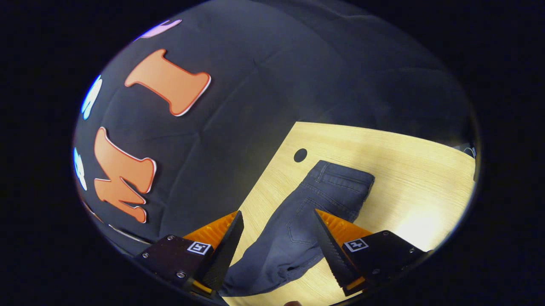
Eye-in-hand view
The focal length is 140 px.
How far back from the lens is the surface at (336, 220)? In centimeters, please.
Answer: The surface at (336, 220) sits about 10 cm away.
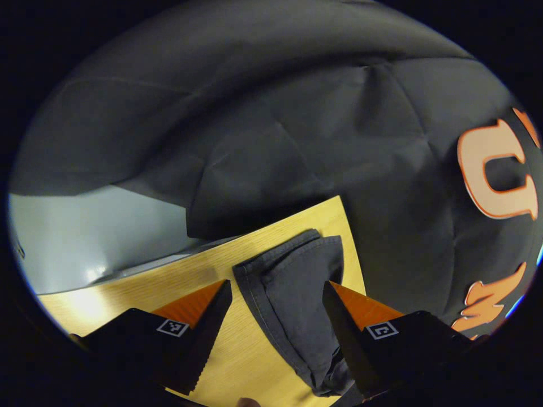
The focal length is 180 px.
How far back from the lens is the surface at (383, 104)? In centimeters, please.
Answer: The surface at (383, 104) sits about 38 cm away.
